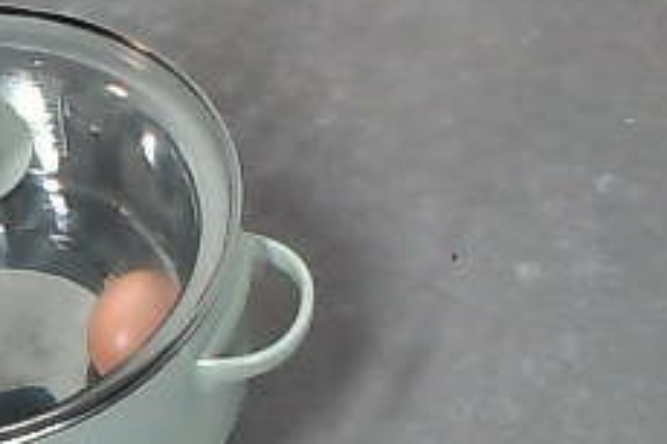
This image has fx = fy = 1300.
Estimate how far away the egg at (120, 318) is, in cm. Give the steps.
Real size ≈ 4.8 cm
Edges: (89, 350), (165, 274)
Size in pixels = √((165 - 89)² + (350 - 274)²) = 107 px
Distance from the camera = focal length × real size / size in pixels = 1300 × 4.8 / 107 = 58.3 cm
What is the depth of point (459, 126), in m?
0.768
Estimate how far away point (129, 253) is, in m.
0.629
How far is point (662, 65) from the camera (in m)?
0.811
